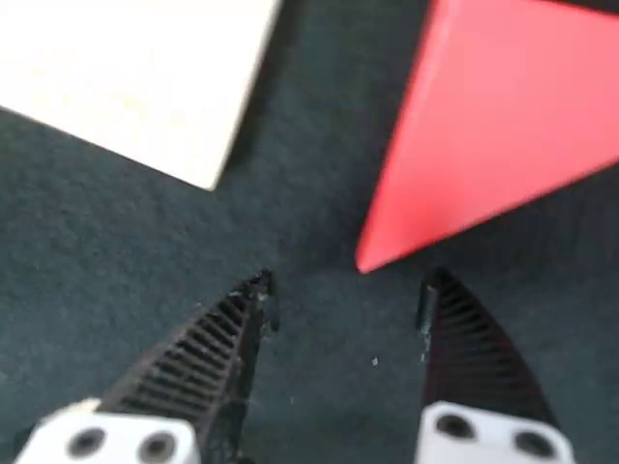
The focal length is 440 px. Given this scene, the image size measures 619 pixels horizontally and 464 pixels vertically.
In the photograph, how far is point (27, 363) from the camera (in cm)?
16.3

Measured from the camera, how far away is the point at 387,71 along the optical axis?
0.10 meters

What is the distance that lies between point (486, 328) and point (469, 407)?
0.03 meters

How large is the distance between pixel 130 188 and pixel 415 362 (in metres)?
0.10

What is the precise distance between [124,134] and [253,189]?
3.4 centimetres

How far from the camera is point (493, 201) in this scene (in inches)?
4.25

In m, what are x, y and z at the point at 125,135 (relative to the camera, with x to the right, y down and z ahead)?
(-0.043, -0.021, 0.105)

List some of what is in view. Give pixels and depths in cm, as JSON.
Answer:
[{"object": "red triangle", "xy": [503, 126], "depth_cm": 10.0}]

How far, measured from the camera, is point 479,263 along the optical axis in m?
0.12

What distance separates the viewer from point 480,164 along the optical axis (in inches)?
4.11

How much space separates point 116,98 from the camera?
0.10 metres

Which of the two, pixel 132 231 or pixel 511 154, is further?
pixel 132 231

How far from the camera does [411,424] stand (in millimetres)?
163

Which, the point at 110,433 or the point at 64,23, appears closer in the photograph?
the point at 110,433

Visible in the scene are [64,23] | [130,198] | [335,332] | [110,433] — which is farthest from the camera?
[335,332]

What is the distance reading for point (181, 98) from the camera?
100mm

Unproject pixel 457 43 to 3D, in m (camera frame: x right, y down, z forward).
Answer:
(0.032, -0.038, 0.092)
